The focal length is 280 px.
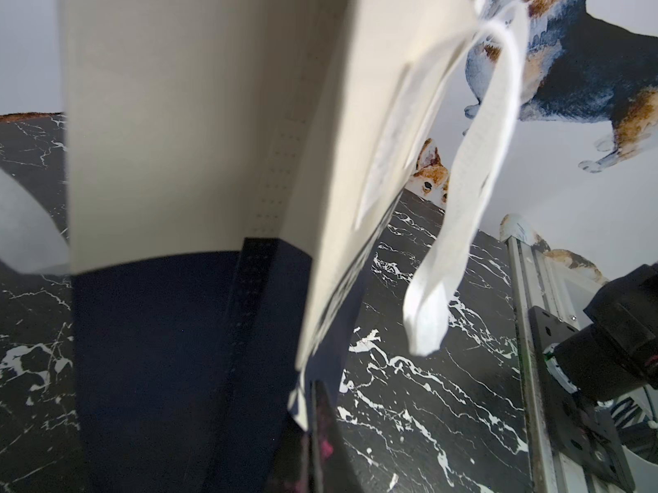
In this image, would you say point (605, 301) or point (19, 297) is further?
point (605, 301)

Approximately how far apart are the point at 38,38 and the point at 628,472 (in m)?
0.827

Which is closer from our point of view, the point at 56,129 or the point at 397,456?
the point at 397,456

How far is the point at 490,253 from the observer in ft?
1.720

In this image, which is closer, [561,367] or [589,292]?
[561,367]

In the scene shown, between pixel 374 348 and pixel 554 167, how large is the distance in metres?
0.486

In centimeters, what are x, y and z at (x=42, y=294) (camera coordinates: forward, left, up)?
(20.7, 23.0, -3.6)

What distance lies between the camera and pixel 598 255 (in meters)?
0.561

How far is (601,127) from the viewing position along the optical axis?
471 millimetres

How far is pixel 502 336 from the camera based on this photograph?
1.257 feet

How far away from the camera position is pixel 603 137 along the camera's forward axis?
47.6 centimetres

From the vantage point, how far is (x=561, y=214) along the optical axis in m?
0.552

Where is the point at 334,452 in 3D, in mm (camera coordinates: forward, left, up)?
(66, -1, -45)

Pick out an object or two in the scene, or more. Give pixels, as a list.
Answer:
- bag (181, 171)

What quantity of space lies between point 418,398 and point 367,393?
0.056 metres

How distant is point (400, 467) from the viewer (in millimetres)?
228

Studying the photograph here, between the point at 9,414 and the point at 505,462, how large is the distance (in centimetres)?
38.3

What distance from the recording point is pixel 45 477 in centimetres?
15.0
